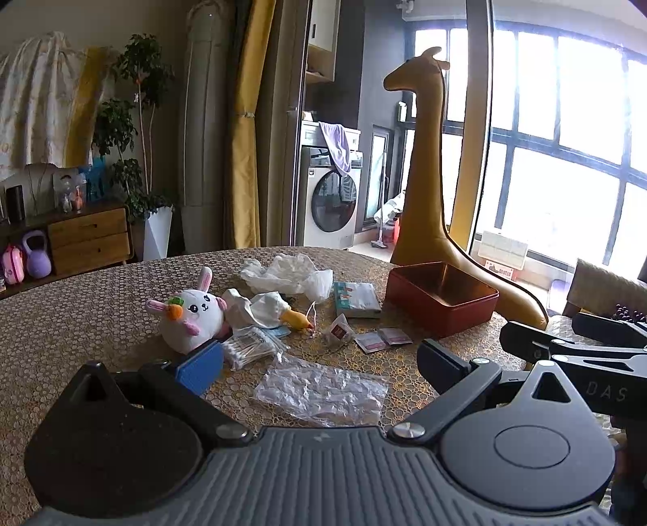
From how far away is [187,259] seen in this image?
0.738 m

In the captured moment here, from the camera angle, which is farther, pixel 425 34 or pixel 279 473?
pixel 425 34

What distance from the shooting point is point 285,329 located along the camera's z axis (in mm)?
494

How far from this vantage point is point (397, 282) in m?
0.595

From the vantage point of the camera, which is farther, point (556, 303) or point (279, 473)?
point (556, 303)

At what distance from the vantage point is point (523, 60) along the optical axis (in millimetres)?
1662

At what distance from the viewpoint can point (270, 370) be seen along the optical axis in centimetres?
39.9

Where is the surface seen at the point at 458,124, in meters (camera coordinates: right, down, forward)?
(1.252, -1.301, 2.307)

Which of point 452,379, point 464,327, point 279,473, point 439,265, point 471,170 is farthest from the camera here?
point 471,170

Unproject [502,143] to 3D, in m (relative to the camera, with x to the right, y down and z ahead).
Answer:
(1.560, -1.074, 2.079)

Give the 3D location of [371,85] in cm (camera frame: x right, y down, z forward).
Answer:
(42.7, -154.7, 219.6)

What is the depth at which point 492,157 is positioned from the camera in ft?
7.175

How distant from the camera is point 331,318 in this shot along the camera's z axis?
0.543m

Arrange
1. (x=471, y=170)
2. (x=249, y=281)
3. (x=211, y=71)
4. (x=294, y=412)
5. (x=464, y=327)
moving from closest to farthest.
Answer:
1. (x=294, y=412)
2. (x=464, y=327)
3. (x=249, y=281)
4. (x=471, y=170)
5. (x=211, y=71)

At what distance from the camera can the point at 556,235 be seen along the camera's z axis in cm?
199.7

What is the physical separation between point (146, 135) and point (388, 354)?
183.7 cm

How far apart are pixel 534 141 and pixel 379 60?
150.3cm

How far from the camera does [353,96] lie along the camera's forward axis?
7.182ft

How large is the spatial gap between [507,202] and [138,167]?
283.5 cm

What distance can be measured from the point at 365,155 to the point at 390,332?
2254 millimetres

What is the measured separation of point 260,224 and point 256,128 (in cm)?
60.8

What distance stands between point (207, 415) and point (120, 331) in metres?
0.493

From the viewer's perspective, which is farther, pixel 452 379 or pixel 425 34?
pixel 425 34
